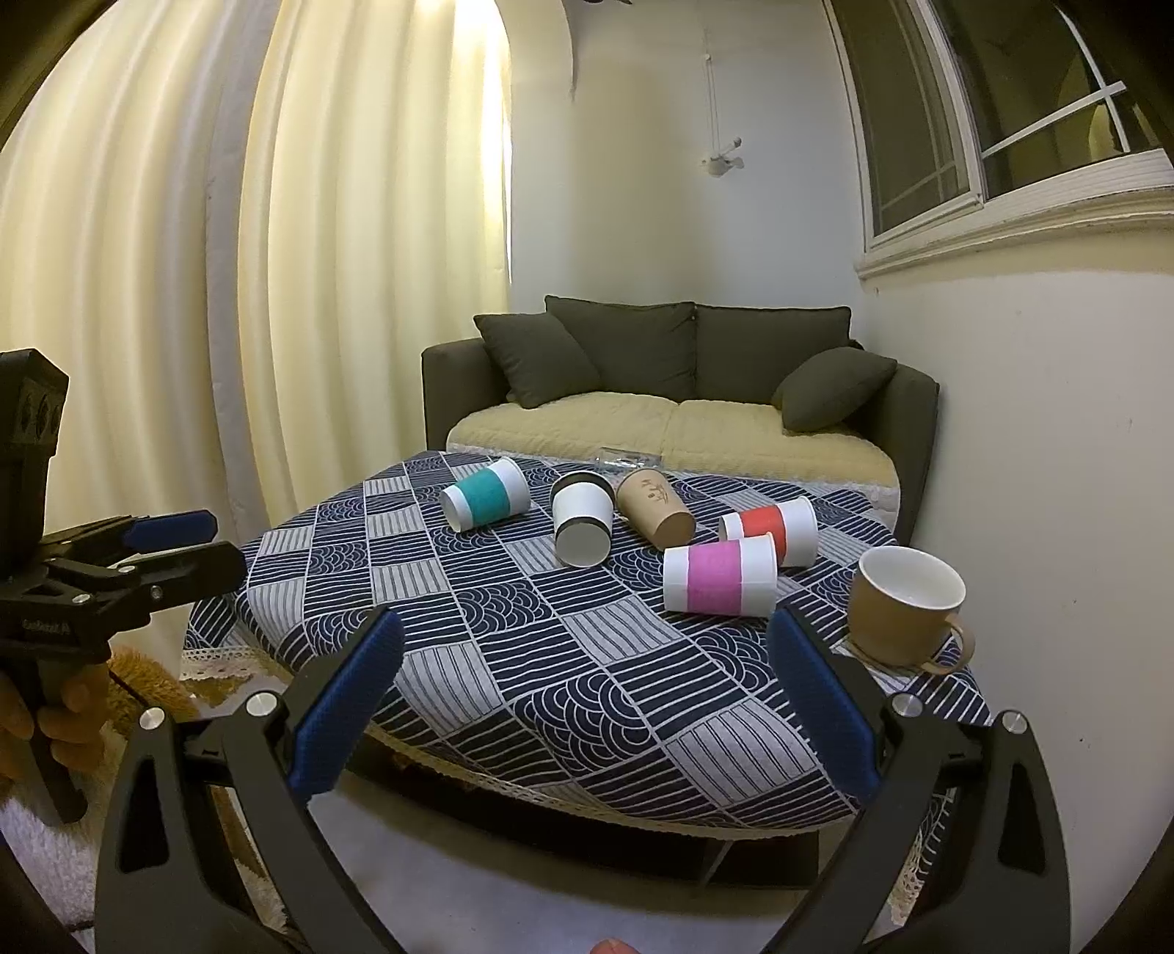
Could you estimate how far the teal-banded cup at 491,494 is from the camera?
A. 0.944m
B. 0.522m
B.
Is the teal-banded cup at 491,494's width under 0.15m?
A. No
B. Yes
B.
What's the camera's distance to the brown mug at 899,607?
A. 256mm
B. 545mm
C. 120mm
A.
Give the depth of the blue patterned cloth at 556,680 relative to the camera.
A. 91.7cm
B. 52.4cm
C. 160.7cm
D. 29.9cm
D.
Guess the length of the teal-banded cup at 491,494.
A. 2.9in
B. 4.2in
B.
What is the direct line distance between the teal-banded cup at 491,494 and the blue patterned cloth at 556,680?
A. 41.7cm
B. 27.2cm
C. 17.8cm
B.
